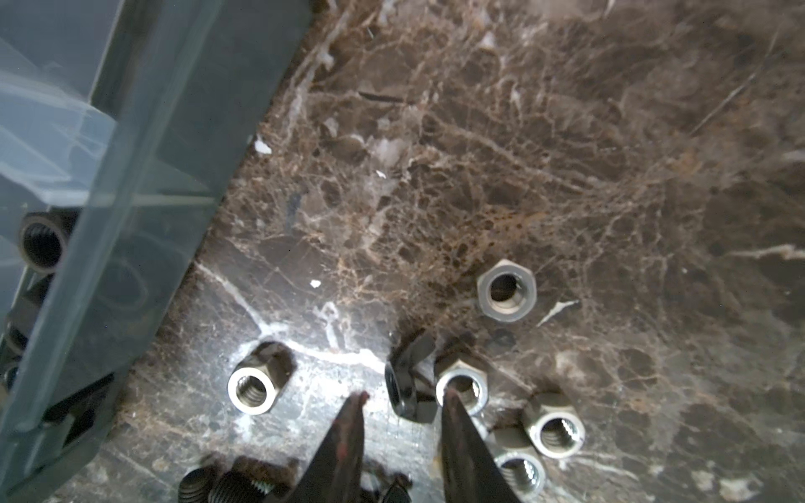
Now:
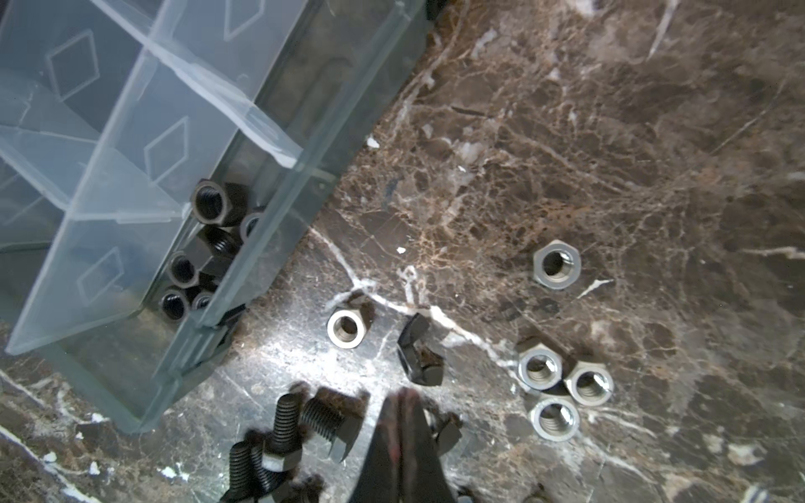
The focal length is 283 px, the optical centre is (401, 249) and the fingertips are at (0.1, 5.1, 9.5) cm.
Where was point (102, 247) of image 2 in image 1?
out of view
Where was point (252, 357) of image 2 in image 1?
[148, 428]
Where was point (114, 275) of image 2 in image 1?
out of view
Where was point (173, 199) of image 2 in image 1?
out of view
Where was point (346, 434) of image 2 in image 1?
out of view
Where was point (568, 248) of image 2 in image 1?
[519, 269]
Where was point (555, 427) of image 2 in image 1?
[518, 485]
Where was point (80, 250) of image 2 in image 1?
out of view
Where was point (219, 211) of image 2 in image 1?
[59, 256]
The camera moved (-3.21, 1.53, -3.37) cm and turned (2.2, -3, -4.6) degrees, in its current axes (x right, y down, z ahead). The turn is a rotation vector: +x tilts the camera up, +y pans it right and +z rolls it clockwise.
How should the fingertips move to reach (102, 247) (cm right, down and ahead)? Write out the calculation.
In image 1: out of view, so can't triangulate
Depth: about 13.2 cm
Right of the camera = (x - centre x) * depth / focal length = (102 - 401) * 13.2 / 283 = -13.9 cm
Down from the camera = (y - centre y) * depth / focal length = (247 - 249) * 13.2 / 283 = -0.1 cm
Offset = (right, down, depth) - fingertips = (-13.9, -0.1, 13.2) - (0.1, 5.1, 9.5) = (-14.0, -5.2, 3.7) cm
Between the fingers? no
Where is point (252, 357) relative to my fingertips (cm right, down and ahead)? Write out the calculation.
In image 1: (148, 428)
Lens distortion: small
Without the rotation = (148, 428) rotated by (-2.2, 3, 4.6) degrees = (155, 415)
Disparity in x = 155 - 252 = -97 px
Pixels from centre = 155 - 401 = -246 px
Depth = (focal length * move right - pixels from centre * move ahead) / disparity = (283 * (-3.21) - (-246) * (-3.37)) / (-97) = (-908.43 - 829.02) / (-97) = -1737.45 / (-97) = 17.9 cm
Right of the camera: about -9.4 cm
Down from the camera: about 6.4 cm
Offset = (right, down, depth) - fingertips = (-9.4, 6.4, 17.9) - (0.1, 5.1, 9.5) = (-9.5, 1.3, 8.4) cm
Between the fingers? no
